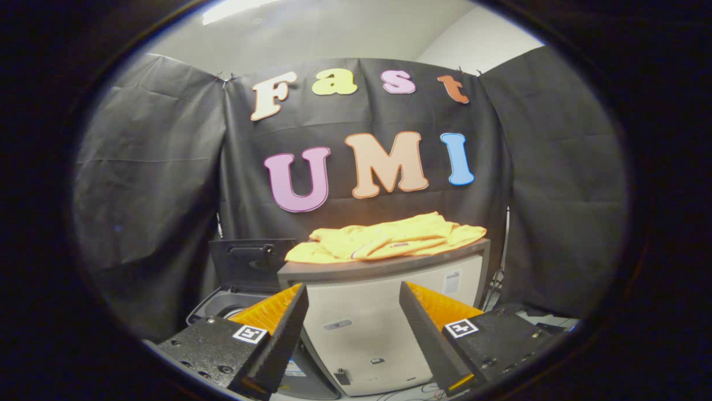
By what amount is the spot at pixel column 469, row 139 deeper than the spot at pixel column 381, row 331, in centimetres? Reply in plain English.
Around 58.7 centimeters, I think.
